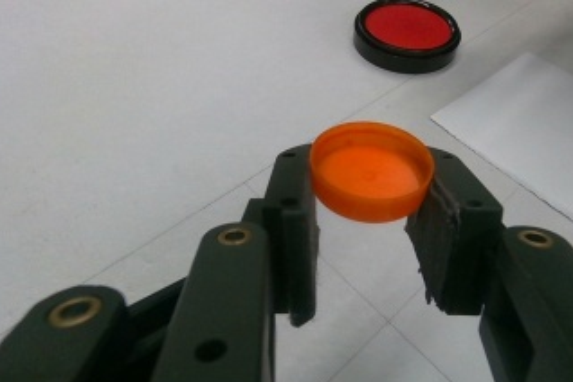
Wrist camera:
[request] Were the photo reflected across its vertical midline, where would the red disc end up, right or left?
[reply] left
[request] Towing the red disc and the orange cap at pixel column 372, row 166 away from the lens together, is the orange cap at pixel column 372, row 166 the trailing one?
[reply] yes
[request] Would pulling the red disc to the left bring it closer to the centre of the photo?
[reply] yes
